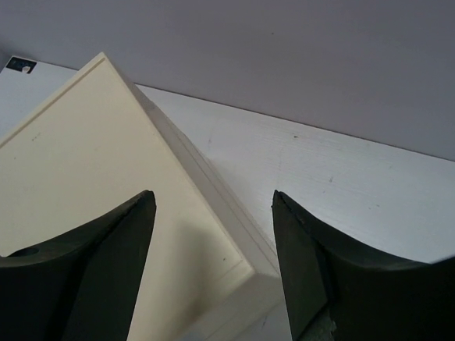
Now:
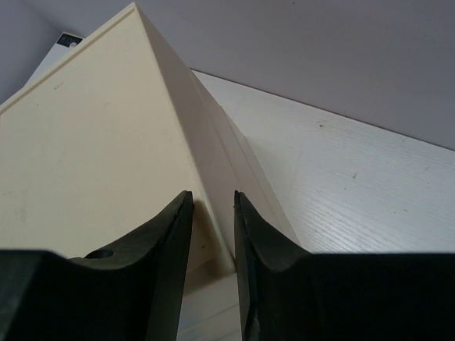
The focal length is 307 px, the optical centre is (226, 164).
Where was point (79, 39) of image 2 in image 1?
[33, 63]
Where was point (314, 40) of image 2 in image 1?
[290, 63]
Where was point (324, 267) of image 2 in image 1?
on the gripper
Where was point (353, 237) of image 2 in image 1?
hidden
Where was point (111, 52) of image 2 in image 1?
[118, 87]
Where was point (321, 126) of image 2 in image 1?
[295, 137]
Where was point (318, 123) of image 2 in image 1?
[292, 135]
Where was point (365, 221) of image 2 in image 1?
[345, 218]
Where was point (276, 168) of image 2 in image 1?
[259, 179]
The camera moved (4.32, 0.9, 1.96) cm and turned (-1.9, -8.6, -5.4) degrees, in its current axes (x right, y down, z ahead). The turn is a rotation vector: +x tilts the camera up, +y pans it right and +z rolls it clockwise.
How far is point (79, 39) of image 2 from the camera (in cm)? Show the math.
Same point in image 1: (33, 63)
Lens distortion: small
Corrected for the turn = (33, 63) rotated by (1.9, 8.6, 5.4) degrees = (100, 45)
Shift in x = 100 - 79 = 21 px
Pixels from centre = 100 - 226 = -126 px
Depth = (focal length · move right - pixels from centre · move ahead) / shift = (307 · 4.32 - (-126) · 1.96) / 21 = (1326.24 - (-246.96)) / 21 = 1573.2 / 21 = 74.9 cm
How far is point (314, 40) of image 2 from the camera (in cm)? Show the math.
Same point in image 1: (290, 63)
Lens distortion: small
Corrected for the turn = (290, 63) rotated by (1.9, 8.6, 5.4) degrees = (352, 56)
Shift in x = 352 - 314 = 38 px
Pixels from centre = 352 - 226 = 126 px
Depth = (focal length · move right - pixels from centre · move ahead) / shift = (307 · 4.32 - 126 · 1.96) / 38 = (1326.24 - 246.96) / 38 = 1079.28 / 38 = 28.4 cm
